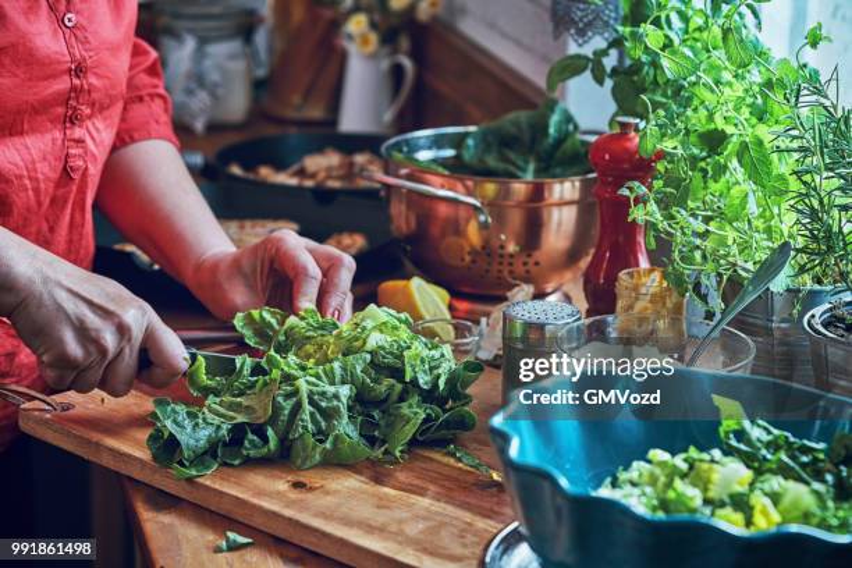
Query: So which is larger, the glass bowl at (657, 341) or else the leafy greens at (318, 394)?
Result: leafy greens
Query: Along whichever side is longest, how long is the red pepper grinder at (616, 212)? Report lengths in m. Round it. Just the number.
Result: 0.2
Query: Which of the glass bowl at (657, 341) and the copper colander at (486, 222) is the camera farther from?
Result: copper colander
